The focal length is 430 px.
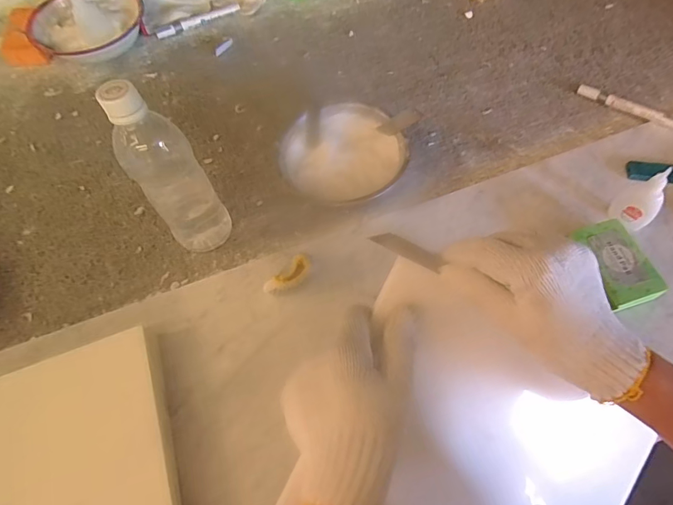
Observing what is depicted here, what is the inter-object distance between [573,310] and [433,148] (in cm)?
35.7

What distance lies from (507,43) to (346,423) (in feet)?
2.121

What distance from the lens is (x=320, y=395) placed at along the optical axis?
28.1cm

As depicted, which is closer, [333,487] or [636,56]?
[333,487]

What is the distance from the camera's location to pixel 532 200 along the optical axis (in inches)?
20.00

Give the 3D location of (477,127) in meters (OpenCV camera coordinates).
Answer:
(0.198, -0.174, 0.576)

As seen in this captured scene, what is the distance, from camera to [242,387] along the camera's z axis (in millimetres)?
431

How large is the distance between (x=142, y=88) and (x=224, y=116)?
0.143 m

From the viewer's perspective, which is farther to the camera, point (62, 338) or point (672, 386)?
point (62, 338)

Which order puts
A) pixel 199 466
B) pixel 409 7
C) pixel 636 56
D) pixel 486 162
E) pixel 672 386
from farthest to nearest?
pixel 409 7 > pixel 636 56 > pixel 486 162 > pixel 199 466 > pixel 672 386

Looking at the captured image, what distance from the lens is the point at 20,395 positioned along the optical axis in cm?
43.3

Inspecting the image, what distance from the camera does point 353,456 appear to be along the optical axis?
262 mm

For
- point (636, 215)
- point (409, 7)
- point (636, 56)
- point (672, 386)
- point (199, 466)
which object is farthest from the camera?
point (409, 7)

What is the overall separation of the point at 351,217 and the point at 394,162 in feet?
0.281

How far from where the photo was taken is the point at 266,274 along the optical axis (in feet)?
1.599

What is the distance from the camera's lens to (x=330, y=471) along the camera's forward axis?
0.874 ft

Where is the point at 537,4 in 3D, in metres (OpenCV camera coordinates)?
(0.346, -0.425, 0.699)

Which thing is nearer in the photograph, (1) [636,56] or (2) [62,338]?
(2) [62,338]

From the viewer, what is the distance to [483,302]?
0.964ft

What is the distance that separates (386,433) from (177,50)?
0.682m

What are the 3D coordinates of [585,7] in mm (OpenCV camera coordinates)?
(424, -417, 685)

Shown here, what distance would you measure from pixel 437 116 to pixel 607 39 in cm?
32.7

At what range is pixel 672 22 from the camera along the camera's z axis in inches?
25.29
